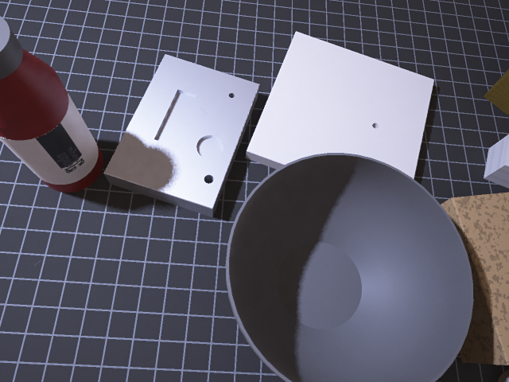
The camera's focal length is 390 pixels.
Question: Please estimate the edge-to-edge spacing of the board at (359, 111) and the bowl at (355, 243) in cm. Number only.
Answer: 2.2

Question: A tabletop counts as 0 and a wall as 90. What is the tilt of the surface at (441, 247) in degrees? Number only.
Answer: 83

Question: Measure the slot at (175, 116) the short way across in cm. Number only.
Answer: 1.5

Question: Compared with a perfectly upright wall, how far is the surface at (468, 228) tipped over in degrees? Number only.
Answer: 88

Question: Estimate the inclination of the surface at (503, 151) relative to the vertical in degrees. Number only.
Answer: 1

